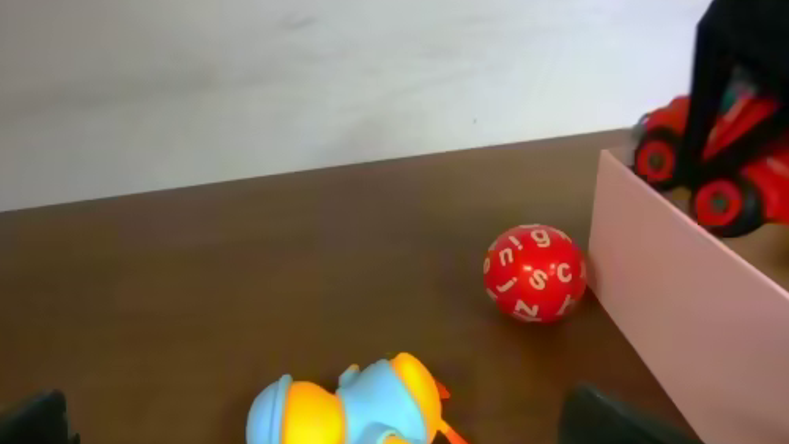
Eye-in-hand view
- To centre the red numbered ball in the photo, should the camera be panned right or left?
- Right
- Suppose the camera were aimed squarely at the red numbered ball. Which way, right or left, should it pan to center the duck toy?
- Left
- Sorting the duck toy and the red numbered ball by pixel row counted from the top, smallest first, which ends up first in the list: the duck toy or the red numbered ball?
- The red numbered ball
